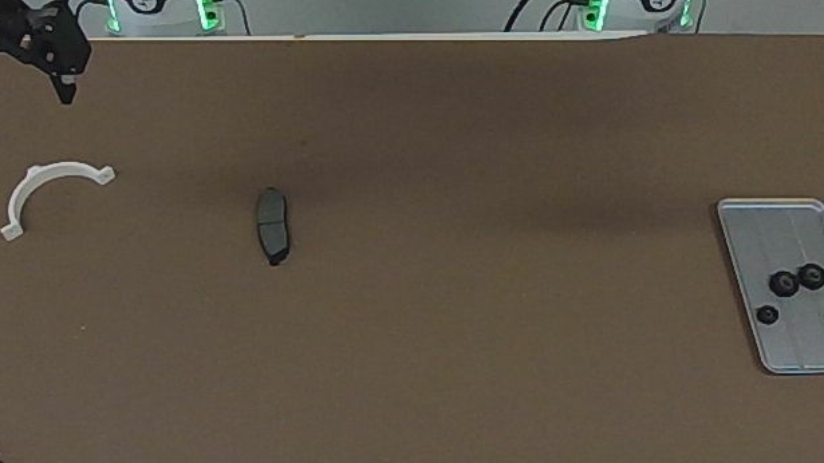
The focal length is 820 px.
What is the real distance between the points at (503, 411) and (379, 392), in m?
0.138
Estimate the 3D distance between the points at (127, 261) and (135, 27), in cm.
48.7
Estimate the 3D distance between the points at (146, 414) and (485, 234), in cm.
45.2
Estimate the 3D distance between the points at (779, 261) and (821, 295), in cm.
6.1
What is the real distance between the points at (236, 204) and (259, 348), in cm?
21.0
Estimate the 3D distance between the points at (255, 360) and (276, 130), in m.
0.344
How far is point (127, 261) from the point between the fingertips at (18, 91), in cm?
33.2
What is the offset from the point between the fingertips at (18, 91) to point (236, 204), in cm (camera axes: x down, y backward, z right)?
10.3, -33.6, 12.3
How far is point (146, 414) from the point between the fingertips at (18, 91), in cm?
37.7
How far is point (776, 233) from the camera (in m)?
1.041
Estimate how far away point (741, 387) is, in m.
0.925
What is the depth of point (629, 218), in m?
1.063
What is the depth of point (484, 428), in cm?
89.5
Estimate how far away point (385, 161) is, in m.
1.111
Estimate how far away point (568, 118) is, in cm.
116.3
